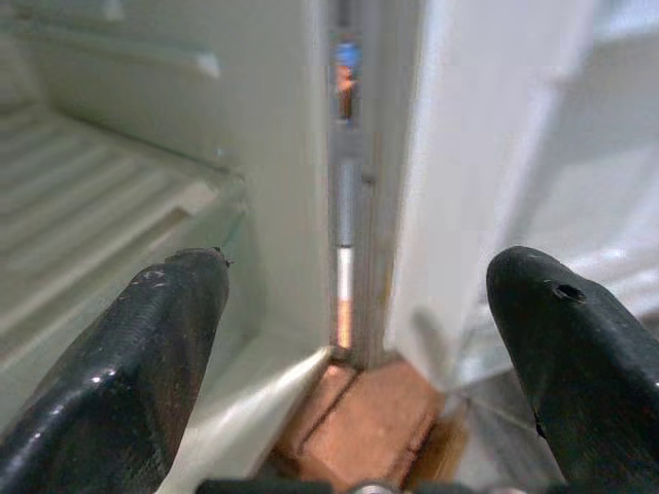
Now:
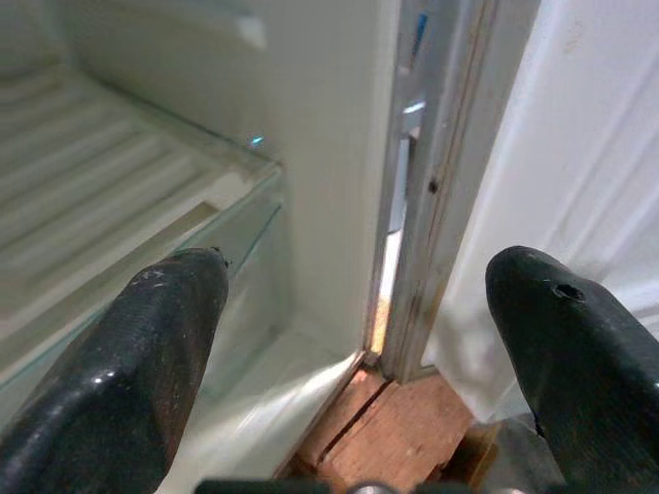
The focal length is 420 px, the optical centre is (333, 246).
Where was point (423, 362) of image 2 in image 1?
[385, 346]
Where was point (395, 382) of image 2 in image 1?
[364, 371]
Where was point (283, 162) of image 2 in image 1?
[243, 174]
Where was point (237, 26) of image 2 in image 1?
[196, 61]
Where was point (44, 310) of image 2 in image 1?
[45, 303]
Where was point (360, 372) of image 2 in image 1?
[331, 366]
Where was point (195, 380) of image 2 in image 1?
on the gripper
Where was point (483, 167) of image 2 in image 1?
[404, 160]
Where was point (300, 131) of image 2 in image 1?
[255, 144]
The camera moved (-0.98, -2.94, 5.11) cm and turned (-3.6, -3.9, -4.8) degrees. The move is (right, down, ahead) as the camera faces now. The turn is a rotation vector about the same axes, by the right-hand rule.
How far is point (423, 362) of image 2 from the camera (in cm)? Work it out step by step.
Match in image 1: (385, 346)
Lens distortion: small
Without the rotation = (385, 346) rotated by (3.6, 3.9, 4.8) degrees = (406, 325)
Shift in y = 325 - 362 = -37 px
Pixels from centre = 325 - 246 = 79 px
Depth = (focal length × move down - pixels from centre × move ahead) / shift = (420 × (-2.94) - 79 × 5.11) / (-37) = (-1234.8 - 403.69) / (-37) = -1638.49 / (-37) = 44.3 cm
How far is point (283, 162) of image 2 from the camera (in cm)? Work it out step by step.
Match in image 1: (243, 174)
Lens distortion: small
Without the rotation = (243, 174) rotated by (3.6, 3.9, 4.8) degrees = (279, 141)
Shift in y = 141 - 162 = -21 px
Pixels from centre = 141 - 246 = -105 px
Depth = (focal length × move down - pixels from centre × move ahead) / shift = (420 × (-2.94) - (-105) × 5.11) / (-21) = (-1234.8 - (-536.55)) / (-21) = -698.25 / (-21) = 33.2 cm
